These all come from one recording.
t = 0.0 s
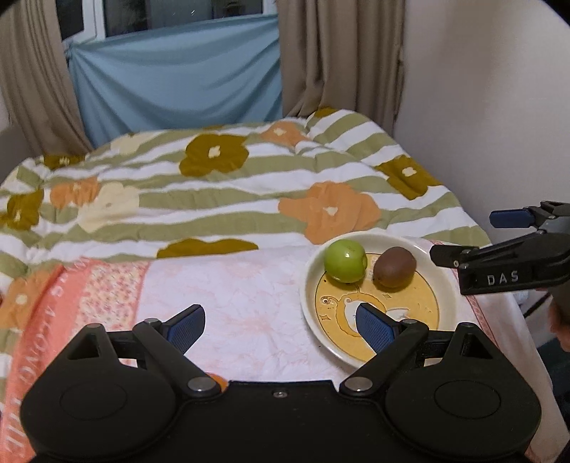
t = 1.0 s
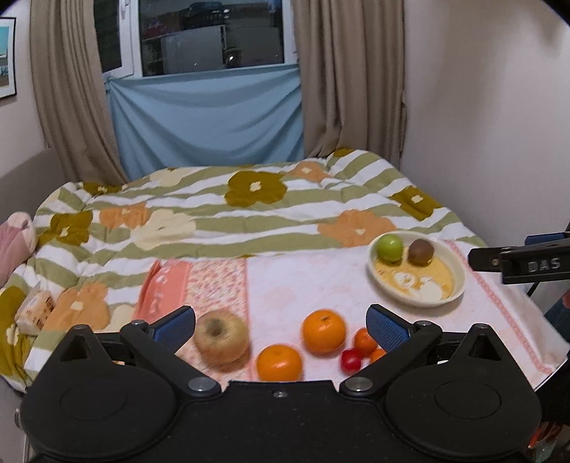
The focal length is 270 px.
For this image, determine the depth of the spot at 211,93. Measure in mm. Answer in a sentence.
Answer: Its depth is about 1311 mm.
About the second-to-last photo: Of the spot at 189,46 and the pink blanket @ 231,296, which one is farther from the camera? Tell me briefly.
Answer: The spot at 189,46, I'd say.
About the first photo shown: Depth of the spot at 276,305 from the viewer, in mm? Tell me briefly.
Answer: Roughly 311 mm.
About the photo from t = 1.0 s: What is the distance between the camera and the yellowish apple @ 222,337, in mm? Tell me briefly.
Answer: Roughly 303 mm.
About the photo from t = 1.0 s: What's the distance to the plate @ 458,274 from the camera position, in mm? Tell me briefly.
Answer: Close to 415 mm.
